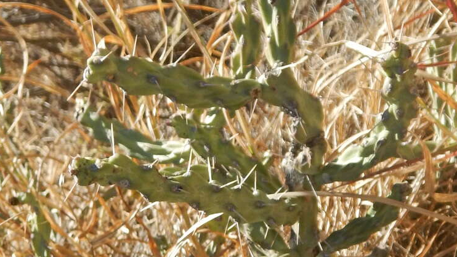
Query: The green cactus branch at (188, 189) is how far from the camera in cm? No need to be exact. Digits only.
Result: 72
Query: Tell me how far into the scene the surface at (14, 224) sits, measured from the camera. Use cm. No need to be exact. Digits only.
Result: 93
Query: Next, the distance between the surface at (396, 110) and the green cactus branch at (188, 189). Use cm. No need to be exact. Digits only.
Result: 11
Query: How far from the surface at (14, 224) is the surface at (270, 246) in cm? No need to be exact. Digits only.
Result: 23
